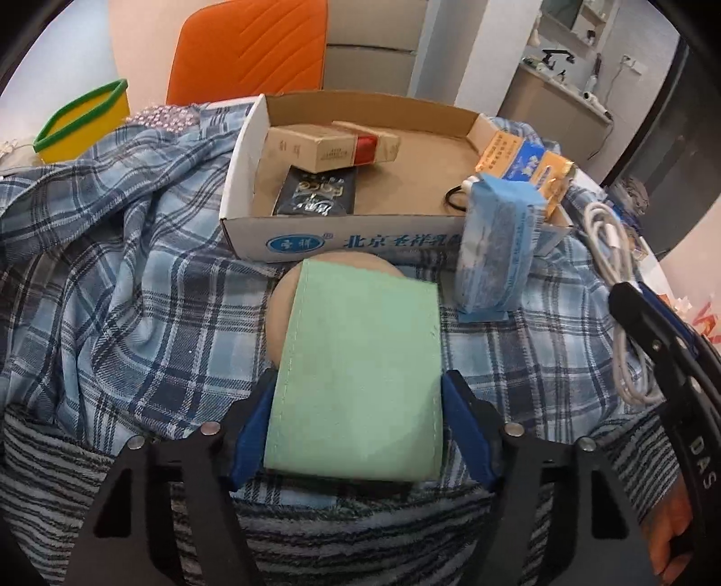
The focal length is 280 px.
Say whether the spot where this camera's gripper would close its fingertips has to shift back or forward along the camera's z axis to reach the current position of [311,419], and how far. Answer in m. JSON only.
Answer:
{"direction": "back", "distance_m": 0.036}

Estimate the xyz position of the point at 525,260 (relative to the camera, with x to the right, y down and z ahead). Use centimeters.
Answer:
(9.0, -2.2, 13.0)

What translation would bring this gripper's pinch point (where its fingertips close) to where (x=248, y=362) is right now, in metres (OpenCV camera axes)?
(-0.057, -0.003, 0.001)

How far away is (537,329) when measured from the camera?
6.37 inches

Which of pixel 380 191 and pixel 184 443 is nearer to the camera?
pixel 184 443

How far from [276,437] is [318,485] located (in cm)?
3.6

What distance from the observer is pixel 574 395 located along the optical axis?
0.142 metres

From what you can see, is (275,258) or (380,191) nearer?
(275,258)

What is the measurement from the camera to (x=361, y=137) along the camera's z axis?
164 mm

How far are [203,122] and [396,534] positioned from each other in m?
0.388

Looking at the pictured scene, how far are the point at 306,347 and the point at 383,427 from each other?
44mm

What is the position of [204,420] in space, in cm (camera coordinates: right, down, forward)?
(-7.5, 5.8, 11.0)

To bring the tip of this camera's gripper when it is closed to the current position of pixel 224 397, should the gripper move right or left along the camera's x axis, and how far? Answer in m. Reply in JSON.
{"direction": "left", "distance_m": 0.066}

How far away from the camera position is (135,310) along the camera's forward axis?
12.0 cm

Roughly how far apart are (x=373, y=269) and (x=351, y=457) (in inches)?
3.54

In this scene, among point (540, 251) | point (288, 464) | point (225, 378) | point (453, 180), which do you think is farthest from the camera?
point (453, 180)

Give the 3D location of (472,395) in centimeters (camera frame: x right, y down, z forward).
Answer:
(4.2, 3.5, 9.3)

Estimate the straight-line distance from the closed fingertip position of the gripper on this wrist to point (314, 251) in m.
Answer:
0.070

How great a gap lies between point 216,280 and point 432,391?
126 millimetres

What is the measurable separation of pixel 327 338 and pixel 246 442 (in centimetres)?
5.4

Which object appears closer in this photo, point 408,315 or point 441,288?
point 408,315

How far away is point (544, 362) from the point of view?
0.489 feet

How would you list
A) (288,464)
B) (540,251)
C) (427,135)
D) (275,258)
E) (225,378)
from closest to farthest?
(288,464) → (225,378) → (275,258) → (540,251) → (427,135)

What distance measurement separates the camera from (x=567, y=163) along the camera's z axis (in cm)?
14.9

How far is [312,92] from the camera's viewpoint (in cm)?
21.1

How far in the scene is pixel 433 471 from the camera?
3.59 inches

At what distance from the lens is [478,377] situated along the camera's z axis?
0.469 ft
